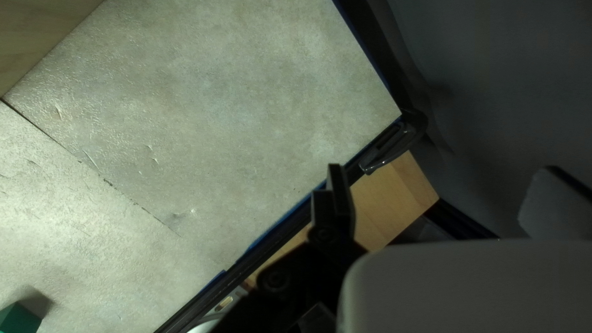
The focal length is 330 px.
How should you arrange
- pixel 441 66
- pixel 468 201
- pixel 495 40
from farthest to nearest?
1. pixel 468 201
2. pixel 441 66
3. pixel 495 40

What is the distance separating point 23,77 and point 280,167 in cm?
26.3

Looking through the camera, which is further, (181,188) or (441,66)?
(441,66)

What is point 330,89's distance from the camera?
0.384 m

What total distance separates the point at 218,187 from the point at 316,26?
0.212 m

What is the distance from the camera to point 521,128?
36.8 centimetres

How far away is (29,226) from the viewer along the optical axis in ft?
1.121

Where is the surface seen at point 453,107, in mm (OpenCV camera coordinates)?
(216, -83, 448)

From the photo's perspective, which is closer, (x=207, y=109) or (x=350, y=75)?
(x=207, y=109)

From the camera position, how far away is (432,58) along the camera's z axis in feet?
1.357

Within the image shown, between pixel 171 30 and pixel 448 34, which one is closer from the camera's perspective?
pixel 171 30

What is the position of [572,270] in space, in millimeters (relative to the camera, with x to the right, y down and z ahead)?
(61, 23, 72)

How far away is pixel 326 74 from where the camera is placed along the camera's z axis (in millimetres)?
375

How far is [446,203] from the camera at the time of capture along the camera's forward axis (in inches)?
28.02

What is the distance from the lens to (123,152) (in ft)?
1.124

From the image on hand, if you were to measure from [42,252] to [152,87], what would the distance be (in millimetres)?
217

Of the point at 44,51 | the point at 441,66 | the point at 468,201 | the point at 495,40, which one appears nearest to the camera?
the point at 44,51

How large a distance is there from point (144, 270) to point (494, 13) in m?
0.462

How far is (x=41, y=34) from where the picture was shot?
255 millimetres

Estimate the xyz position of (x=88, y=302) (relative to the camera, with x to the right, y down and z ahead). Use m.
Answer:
(-0.245, 0.161, 0.391)

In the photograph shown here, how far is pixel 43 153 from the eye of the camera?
1.056 ft

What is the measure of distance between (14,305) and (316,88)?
414mm

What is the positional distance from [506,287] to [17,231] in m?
0.431
